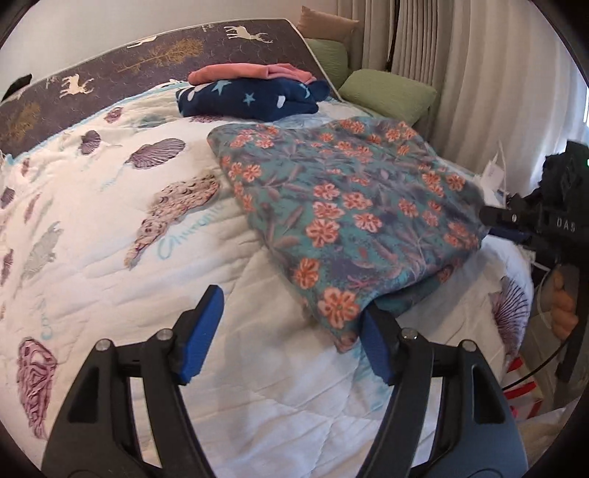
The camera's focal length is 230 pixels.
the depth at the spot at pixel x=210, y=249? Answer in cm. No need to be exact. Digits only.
16
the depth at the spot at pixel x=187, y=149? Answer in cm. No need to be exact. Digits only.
31
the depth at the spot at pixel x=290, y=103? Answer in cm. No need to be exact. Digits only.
40
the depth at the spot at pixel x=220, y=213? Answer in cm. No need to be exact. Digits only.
19
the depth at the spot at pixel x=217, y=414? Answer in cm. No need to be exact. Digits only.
9
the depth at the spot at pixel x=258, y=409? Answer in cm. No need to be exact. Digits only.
9
